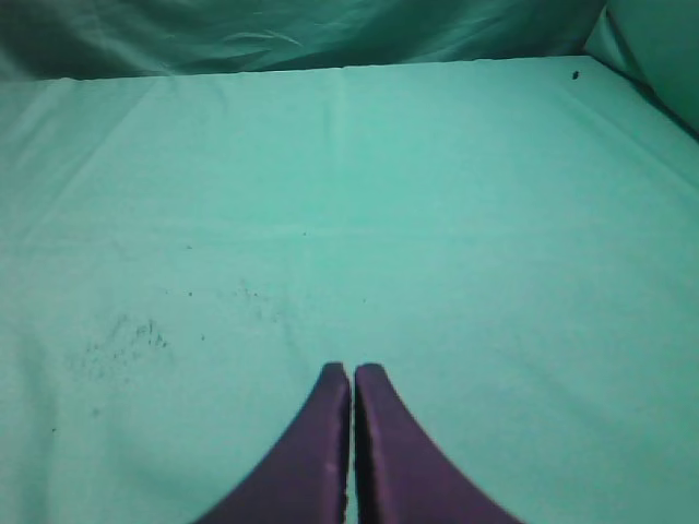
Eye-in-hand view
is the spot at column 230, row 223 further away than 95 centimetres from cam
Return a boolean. False
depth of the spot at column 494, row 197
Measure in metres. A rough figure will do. About 0.43 metres.
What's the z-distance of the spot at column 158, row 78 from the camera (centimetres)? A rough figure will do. That's 69 centimetres.
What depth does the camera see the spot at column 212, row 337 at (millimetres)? It's 323 millimetres away.
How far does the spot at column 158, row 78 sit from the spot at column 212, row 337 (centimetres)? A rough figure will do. My estimate is 49 centimetres.
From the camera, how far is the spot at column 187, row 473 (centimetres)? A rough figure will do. I'd say 25 centimetres.
